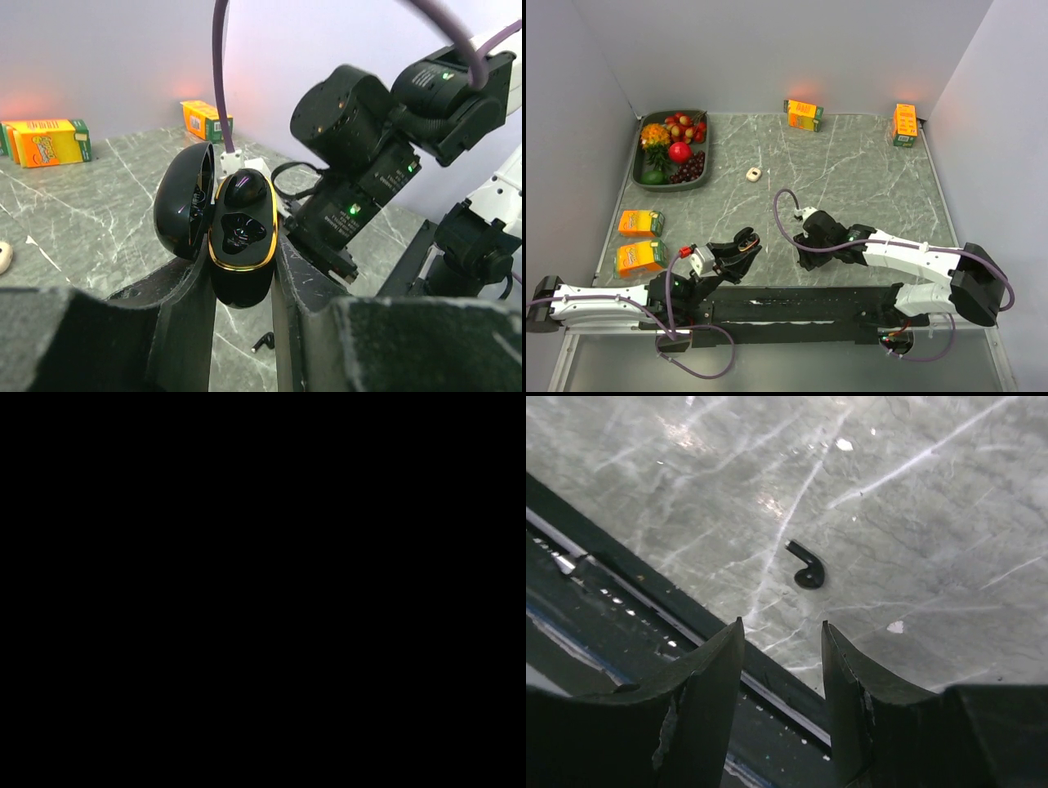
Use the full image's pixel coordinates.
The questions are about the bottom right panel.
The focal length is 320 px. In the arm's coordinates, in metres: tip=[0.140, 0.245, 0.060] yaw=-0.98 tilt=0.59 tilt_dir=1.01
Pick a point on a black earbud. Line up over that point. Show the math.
Black earbud: pixel (808, 574)
Where the gripper would land: (808, 592)
Error right in the image ≈ 0.001 m
Error up in the image ≈ 0.012 m
Image right, in the arm's axes = (cos(yaw), sin(yaw)) = (cos(-0.98), sin(-0.98)) = (0.557, -0.830)
Image up, in the arm's axes = (-sin(yaw), cos(yaw)) = (0.830, 0.557)
Move = error right × image right + error up × image up = 0.001 × (0.557, -0.830) + 0.012 × (0.830, 0.557) = (0.011, 0.006) m
Target = tip + move = (0.140, 0.245) + (0.011, 0.006) = (0.151, 0.251) m
Length of the move = √(0.011² + 0.006²) = 0.013 m
Lined up before moving (within 0.02 m)? 0.013 < 0.02, so yes
